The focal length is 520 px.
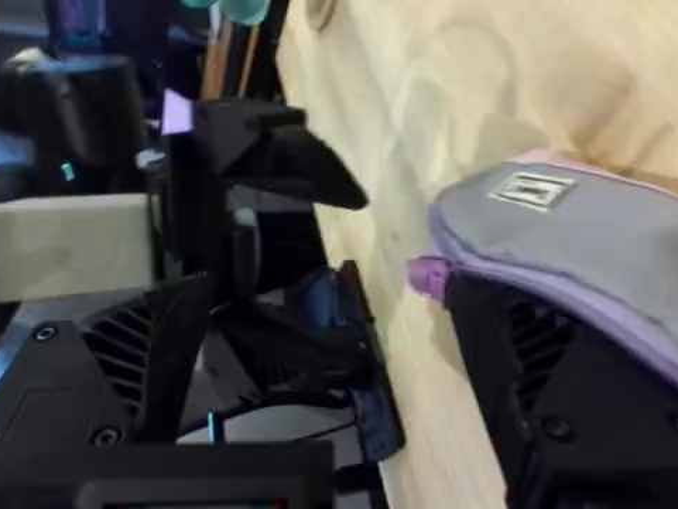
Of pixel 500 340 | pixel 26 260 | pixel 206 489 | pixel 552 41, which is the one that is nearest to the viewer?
pixel 206 489

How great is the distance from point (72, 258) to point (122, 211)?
0.038m

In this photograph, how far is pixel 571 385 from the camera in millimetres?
121

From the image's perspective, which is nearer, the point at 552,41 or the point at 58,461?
the point at 58,461

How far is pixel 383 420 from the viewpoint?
19.27 inches

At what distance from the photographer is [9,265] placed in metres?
0.276

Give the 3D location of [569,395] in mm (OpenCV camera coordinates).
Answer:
(52, 32, 118)

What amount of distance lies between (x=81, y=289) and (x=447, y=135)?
28.0 cm

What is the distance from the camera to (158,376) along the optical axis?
0.452 ft

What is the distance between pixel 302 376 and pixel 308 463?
210 millimetres

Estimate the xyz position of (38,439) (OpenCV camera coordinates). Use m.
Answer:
(-0.063, 0.039, 0.108)

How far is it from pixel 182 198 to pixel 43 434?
19.8 cm

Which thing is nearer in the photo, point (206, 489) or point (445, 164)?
point (206, 489)

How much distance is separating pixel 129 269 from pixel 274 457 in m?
0.240

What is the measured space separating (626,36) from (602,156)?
0.059 meters

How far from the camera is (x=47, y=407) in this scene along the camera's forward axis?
11.6 centimetres

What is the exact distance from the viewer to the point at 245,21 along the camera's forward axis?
663mm

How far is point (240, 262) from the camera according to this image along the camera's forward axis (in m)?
0.345

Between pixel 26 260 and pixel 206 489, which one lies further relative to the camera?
pixel 26 260

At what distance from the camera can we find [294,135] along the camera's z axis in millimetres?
259

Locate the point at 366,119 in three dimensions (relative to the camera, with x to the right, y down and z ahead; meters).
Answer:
(0.028, -0.140, 0.533)

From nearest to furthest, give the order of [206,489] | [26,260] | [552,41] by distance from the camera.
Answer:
[206,489], [26,260], [552,41]

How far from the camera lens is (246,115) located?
0.832 feet
